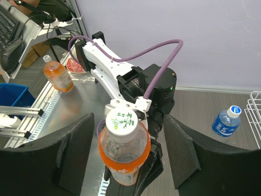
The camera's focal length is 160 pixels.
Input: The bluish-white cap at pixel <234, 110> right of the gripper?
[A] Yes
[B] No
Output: [A]
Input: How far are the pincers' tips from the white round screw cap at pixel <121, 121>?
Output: 10 mm.
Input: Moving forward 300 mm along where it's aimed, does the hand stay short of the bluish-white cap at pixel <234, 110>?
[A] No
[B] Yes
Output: [A]
